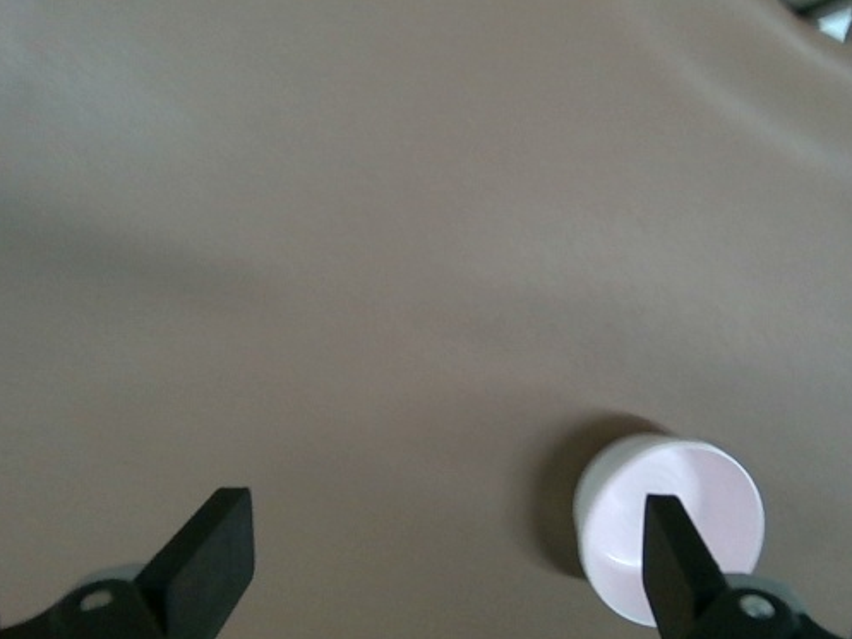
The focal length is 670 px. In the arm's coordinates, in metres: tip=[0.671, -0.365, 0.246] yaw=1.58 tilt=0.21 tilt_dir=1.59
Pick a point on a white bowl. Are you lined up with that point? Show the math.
White bowl: pixel (635, 468)
Spot straight below the gripper: (391, 351)
Gap right in the picture ≈ 0.150 m
Gap up in the picture ≈ -0.081 m
Picture right, in the arm's axes = (cos(yaw), sin(yaw)) = (cos(1.58), sin(1.58)) = (-0.009, 1.000)
Picture up, in the arm's axes = (-sin(yaw), cos(yaw)) = (-1.000, -0.009)
Move = gap right * picture right + gap up * picture up = 0.150 * (-0.009, 1.000) + (-0.081) * (-1.000, -0.009) = (0.080, 0.151) m
New position = tip + move = (0.671, -0.365) + (0.080, 0.151) = (0.751, -0.214) m
Distance to move = sqrt(0.080^2 + 0.151^2) = 0.171 m
Lined up (within 0.02 m)? 0.171 >= 0.02, so no
